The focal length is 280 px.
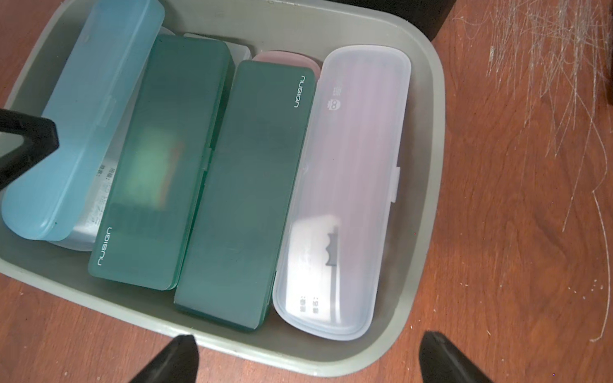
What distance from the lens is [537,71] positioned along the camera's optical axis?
267 millimetres

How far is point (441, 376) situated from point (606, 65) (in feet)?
1.142

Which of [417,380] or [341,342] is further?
[417,380]

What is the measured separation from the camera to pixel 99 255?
211mm

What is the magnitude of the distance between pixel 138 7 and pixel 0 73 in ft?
0.713

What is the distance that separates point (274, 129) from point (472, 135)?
0.188 meters

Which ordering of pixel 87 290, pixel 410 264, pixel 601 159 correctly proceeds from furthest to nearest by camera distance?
pixel 601 159 → pixel 87 290 → pixel 410 264

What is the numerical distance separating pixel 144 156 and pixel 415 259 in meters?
0.221

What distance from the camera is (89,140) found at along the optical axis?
0.238 m

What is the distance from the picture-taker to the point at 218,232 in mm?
217

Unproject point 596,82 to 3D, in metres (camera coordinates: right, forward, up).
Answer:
(0.277, 0.259, 0.097)

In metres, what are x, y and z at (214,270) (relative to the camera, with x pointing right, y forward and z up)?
(-0.069, 0.211, -0.055)

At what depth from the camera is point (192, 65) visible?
24.4cm

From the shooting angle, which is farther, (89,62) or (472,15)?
(472,15)

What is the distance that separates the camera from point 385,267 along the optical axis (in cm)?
19.8

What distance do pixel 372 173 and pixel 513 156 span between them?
150 mm

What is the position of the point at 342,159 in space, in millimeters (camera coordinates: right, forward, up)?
(29, 221, 24)

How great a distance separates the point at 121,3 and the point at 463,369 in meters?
0.336

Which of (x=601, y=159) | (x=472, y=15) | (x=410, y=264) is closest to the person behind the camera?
(x=410, y=264)

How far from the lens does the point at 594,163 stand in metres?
0.246

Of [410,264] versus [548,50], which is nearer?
[410,264]

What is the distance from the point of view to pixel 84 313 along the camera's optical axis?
261 mm

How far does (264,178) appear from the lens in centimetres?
22.2
